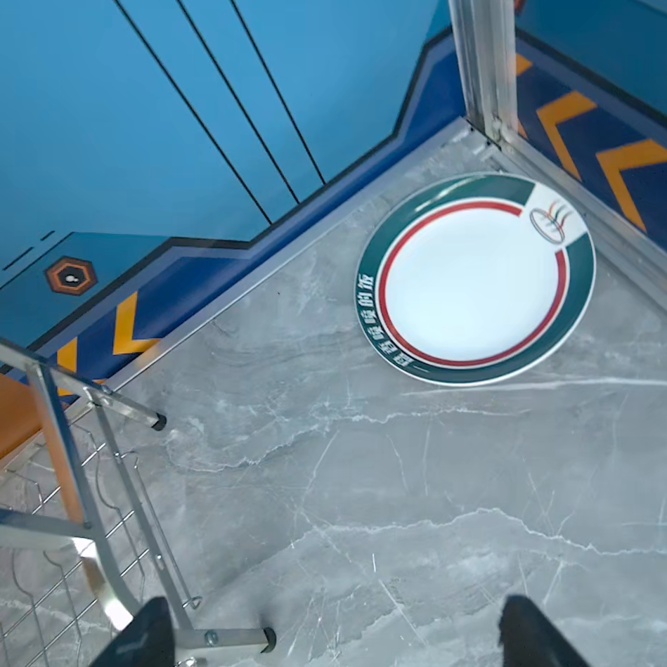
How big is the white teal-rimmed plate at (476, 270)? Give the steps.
Actual span ≈ 19.9 cm
Edges: (356, 279), (594, 279)
Span in the image = 594 - 356 = 238 px
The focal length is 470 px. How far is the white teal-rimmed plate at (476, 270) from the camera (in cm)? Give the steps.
Distance = focal length × actual span / span in the image = 470 × 19.9 / 238 = 39.3 cm
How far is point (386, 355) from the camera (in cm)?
40.8
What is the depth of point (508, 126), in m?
0.519
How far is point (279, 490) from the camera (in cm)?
41.4
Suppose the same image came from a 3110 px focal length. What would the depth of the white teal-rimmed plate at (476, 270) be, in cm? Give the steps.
Distance = focal length × actual span / span in the image = 3110 × 19.9 / 238 = 260.0 cm
